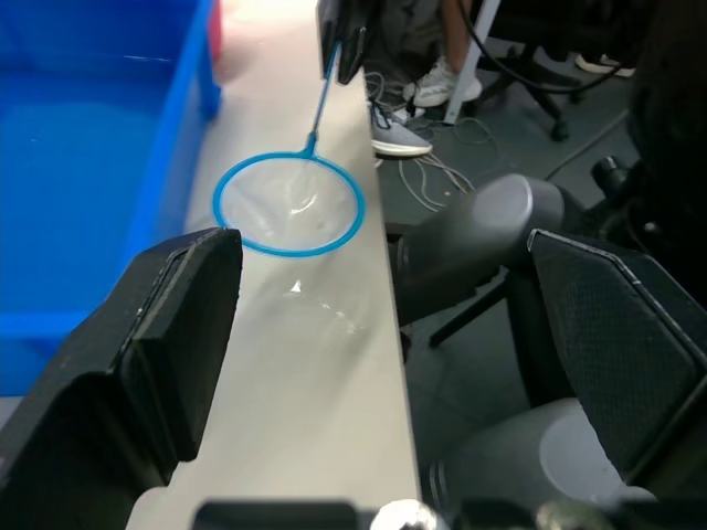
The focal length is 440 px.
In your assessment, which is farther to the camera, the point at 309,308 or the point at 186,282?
the point at 309,308

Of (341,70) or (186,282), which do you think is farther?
(341,70)

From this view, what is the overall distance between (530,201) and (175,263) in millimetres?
398

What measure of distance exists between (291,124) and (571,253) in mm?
284

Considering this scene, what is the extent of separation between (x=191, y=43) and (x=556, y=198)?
344 mm

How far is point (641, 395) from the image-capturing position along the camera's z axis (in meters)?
0.063

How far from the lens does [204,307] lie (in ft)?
0.238

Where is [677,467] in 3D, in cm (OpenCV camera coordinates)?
(4.8, 3.0, 6.1)

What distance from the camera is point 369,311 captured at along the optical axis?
0.243 m

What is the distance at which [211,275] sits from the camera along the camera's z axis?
0.250 feet

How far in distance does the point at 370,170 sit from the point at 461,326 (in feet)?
1.920

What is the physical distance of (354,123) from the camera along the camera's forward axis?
1.169 ft

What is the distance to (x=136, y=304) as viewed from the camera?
61mm

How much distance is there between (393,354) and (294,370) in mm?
52

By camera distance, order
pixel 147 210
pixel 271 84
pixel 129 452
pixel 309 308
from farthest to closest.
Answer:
pixel 271 84
pixel 309 308
pixel 147 210
pixel 129 452

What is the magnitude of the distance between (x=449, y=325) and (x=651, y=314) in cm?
84.3

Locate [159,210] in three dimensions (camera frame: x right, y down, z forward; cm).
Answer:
(-8.1, -2.3, 18.5)

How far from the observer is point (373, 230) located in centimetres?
27.8

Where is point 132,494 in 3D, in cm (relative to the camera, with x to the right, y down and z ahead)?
(-3.2, 3.4, 6.3)

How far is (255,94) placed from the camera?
35.4 cm

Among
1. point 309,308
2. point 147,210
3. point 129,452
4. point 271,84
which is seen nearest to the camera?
point 129,452

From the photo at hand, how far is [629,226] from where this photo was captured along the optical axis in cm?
35.8

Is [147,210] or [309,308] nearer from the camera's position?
[147,210]
